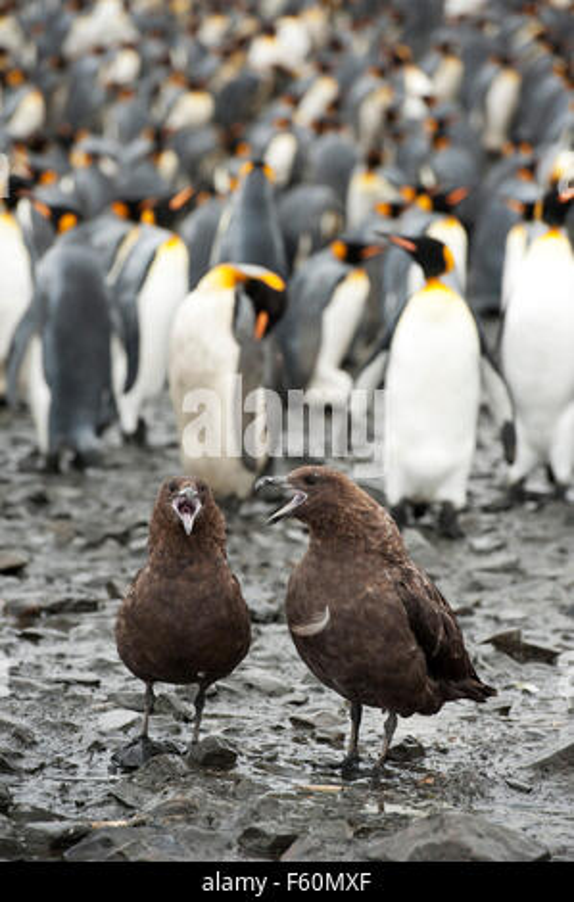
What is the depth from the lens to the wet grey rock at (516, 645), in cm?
1100.8
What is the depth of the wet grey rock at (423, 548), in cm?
1375.0
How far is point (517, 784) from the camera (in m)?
8.453
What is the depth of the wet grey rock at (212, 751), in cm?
861.7
